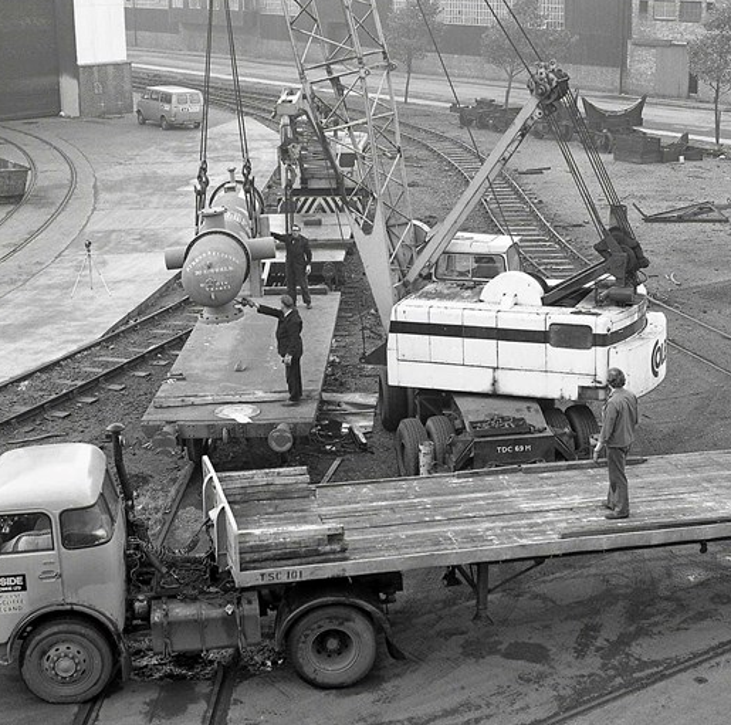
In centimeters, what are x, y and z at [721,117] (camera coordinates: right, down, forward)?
(1461, -1007, 5180)

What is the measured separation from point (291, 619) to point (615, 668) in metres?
3.10

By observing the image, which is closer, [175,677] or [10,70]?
[175,677]

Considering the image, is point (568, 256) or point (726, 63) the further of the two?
point (726, 63)

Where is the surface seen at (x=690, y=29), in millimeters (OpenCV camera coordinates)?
(14398, -14773, 55873)

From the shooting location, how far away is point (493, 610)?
13.2 m

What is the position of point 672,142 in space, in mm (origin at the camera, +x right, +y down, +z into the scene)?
(10617, -7617, 43784)

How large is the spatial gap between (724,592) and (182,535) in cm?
624

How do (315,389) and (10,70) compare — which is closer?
(315,389)

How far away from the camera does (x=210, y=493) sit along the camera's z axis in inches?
511

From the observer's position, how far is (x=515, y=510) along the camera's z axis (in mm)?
12718

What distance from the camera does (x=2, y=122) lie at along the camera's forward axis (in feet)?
174

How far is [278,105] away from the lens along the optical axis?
40.8 m

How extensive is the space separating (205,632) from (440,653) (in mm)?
2341

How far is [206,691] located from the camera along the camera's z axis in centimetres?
1183

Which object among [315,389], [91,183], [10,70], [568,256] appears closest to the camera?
[315,389]

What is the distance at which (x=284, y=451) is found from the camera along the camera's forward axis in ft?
51.9

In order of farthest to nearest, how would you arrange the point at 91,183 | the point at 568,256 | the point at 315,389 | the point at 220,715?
the point at 91,183 → the point at 568,256 → the point at 315,389 → the point at 220,715

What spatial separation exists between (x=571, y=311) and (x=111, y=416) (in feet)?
24.9

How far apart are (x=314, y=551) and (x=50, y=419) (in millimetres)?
9202

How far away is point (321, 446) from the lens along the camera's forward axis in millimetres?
17998

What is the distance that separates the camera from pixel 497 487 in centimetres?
1341

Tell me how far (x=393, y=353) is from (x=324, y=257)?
9.75 metres
